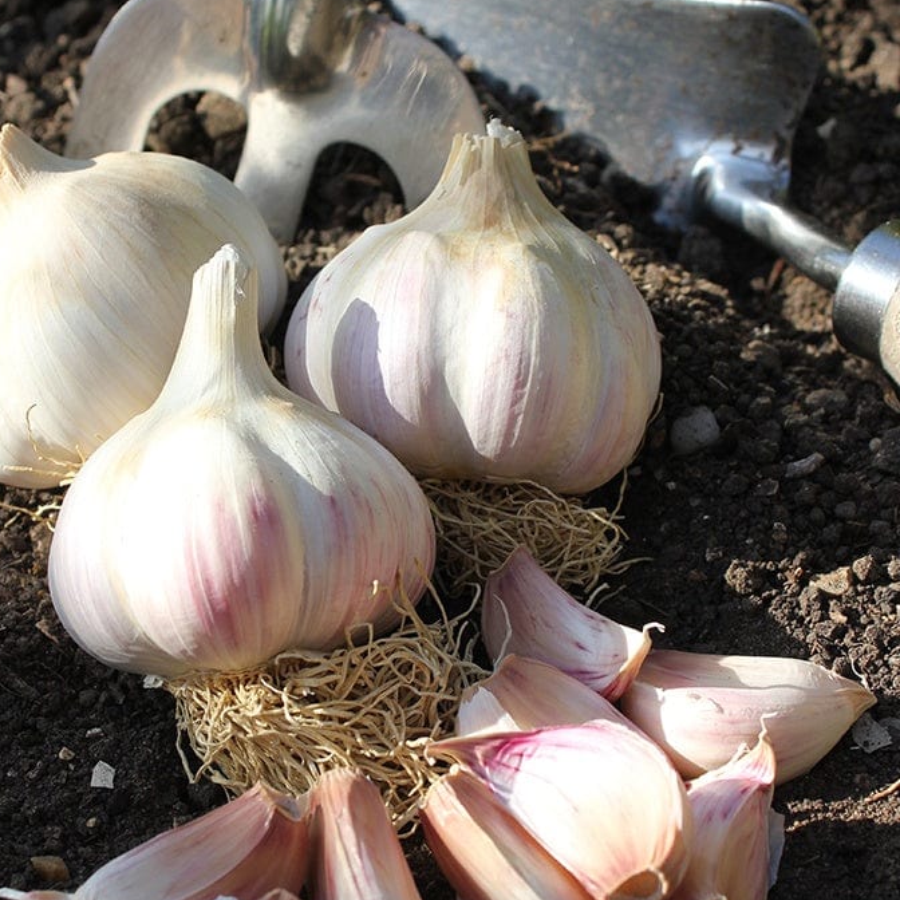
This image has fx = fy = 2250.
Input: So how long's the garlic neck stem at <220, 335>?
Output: Roughly 2.3 cm.
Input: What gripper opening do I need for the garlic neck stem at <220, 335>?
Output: Roughly 1.1 cm.
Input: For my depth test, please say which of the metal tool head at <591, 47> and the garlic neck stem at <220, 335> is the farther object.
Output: The metal tool head.
